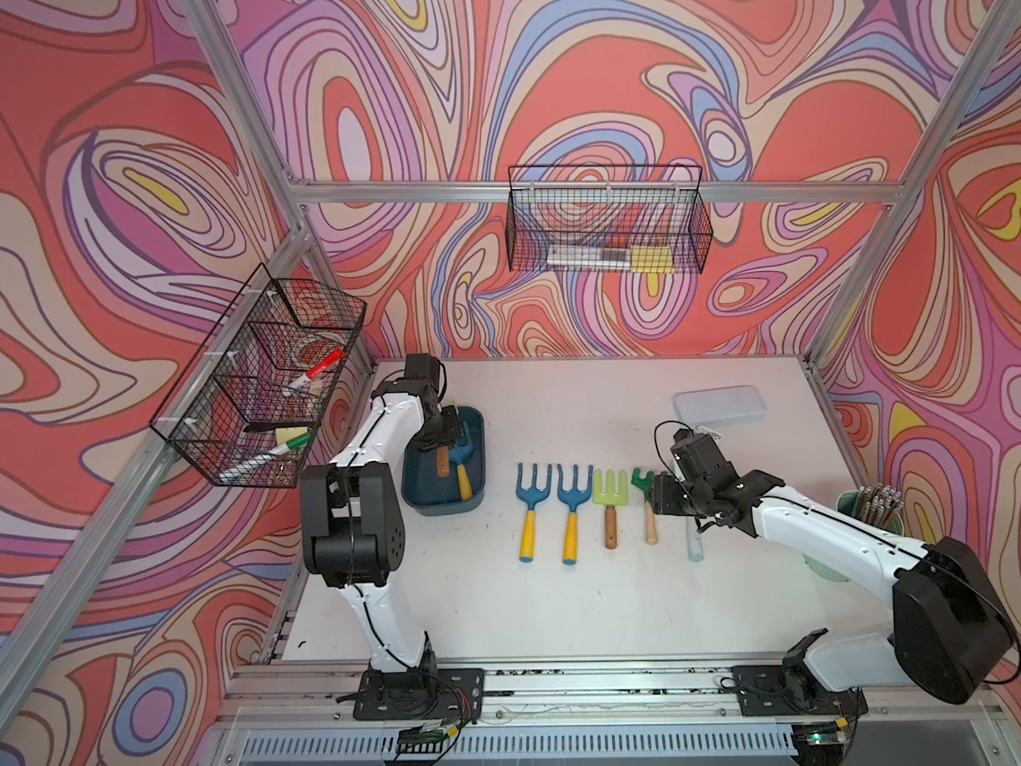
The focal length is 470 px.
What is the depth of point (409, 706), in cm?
68.8
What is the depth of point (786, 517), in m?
0.561
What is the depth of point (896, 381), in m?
0.958
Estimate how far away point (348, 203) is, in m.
0.945
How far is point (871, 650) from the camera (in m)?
0.526
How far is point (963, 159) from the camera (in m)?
0.803
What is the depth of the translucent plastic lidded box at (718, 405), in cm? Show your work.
Edges: (673, 411), (763, 399)
Real span ~ 22.0 cm
Span in the image = sqrt((763 - 673)**2 + (411 - 399)**2) = 91 px
Distance = focal length * real span / span in the image = 470 * 22.0 / 91 = 113.6 cm
